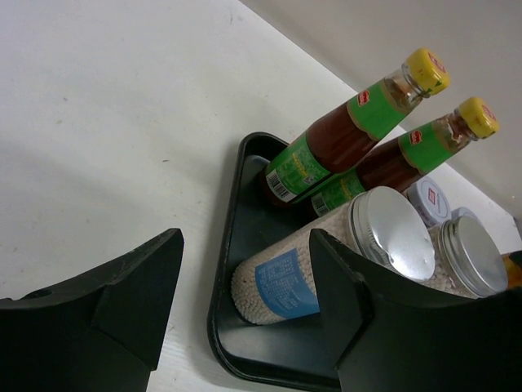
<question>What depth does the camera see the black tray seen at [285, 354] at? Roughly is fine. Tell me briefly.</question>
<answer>Looks like 272mm.</answer>
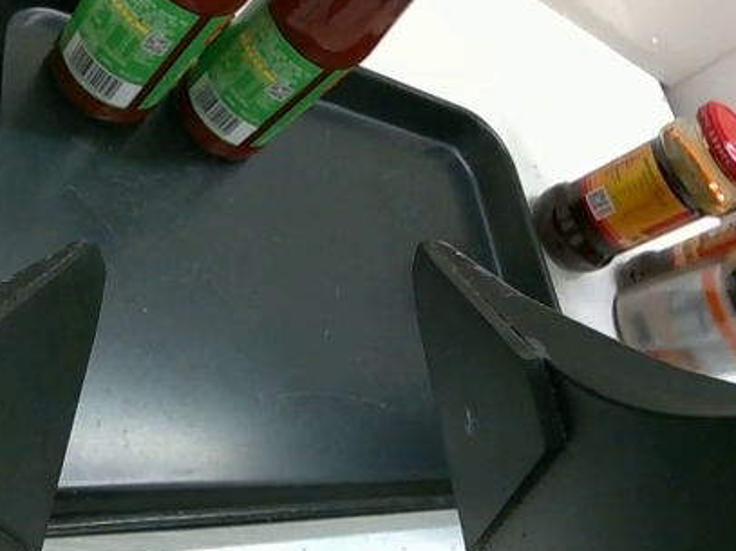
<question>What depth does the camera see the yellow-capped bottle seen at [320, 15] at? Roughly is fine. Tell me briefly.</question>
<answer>Looks like 274mm.</answer>
